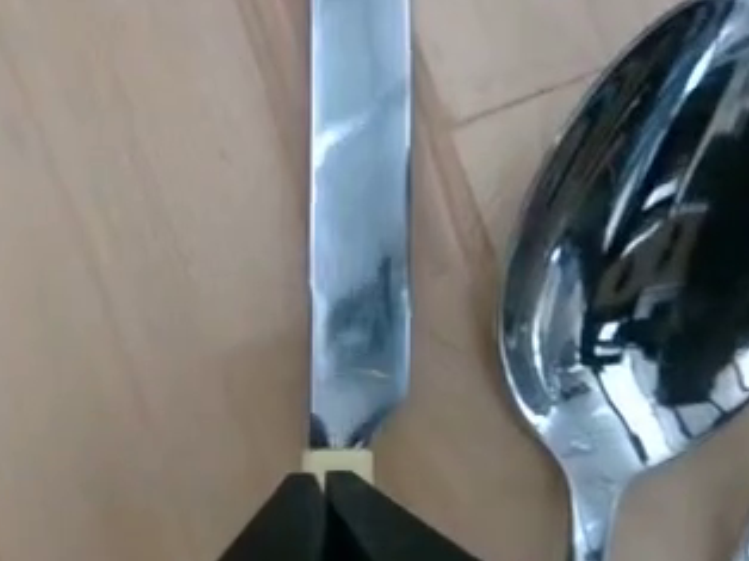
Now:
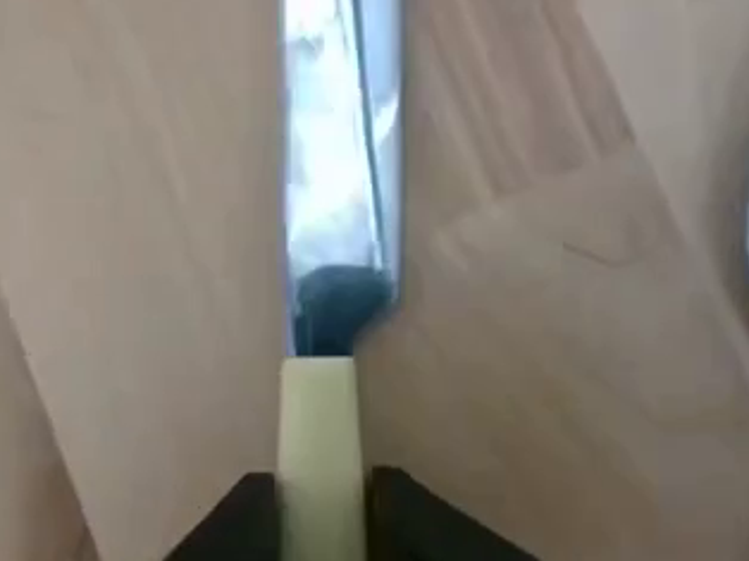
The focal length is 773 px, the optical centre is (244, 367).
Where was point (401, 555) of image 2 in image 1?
on the gripper
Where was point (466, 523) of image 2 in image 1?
on the gripper
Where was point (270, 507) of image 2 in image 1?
on the gripper
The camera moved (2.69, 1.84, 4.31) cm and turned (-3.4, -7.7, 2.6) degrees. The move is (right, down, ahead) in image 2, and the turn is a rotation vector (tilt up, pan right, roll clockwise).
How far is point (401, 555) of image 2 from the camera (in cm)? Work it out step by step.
Match in image 1: it moves with the camera, so can't triangulate
Depth: about 8.0 cm
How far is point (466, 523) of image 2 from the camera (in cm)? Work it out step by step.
Match in image 1: it moves with the camera, so can't triangulate
Depth: about 8.3 cm
